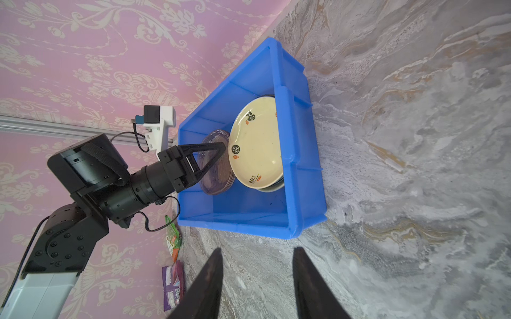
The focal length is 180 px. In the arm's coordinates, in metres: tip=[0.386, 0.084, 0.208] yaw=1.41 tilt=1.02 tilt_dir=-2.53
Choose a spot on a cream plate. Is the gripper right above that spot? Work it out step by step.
Cream plate: at (254, 143)
Spot straight below the gripper: (373, 219)
Offset right in the picture ~ -0.176 m
Offset up in the picture ~ 0.118 m
Picture right, in the arm's axes = (cos(yaw), sin(yaw)) = (cos(1.41), sin(1.41)) = (0.160, 0.987)
Picture up, in the arm's axes = (-sin(yaw), cos(yaw)) = (-0.987, 0.160)
Move = offset right * picture right + offset up * picture up = -0.176 * (0.160, 0.987) + 0.118 * (-0.987, 0.160) = (-0.145, -0.155) m
New position = tip + move = (0.386, 0.084) + (-0.145, -0.155) = (0.241, -0.071) m
Length of the move = sqrt((-0.145)**2 + (-0.155)**2) = 0.212 m
Lined up (within 0.02 m)? 0.212 >= 0.02, so no
